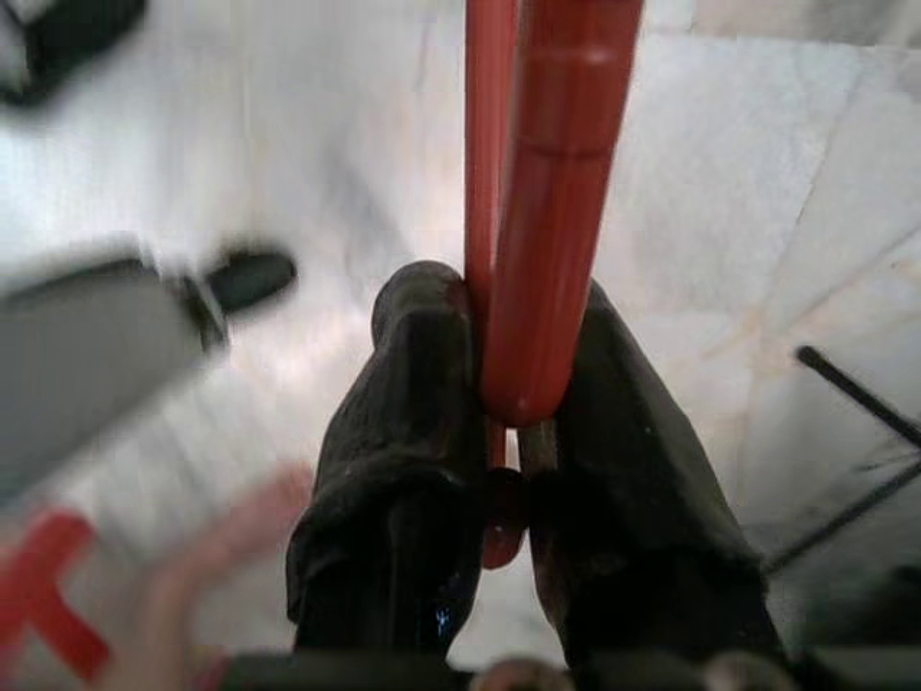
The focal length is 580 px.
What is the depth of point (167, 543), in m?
0.771
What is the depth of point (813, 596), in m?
0.909
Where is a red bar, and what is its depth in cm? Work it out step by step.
Pixel: (573, 65)
Endpoints: (505, 203), (600, 216)
Span in the image = √((600 - 505)² + (216 - 203)²) = 96 px
Actual span ≈ 1.0 cm
Distance from the camera = focal length · actual span / span in the image = 580 · 1.0 / 96 = 6.0 cm
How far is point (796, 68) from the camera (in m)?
0.671
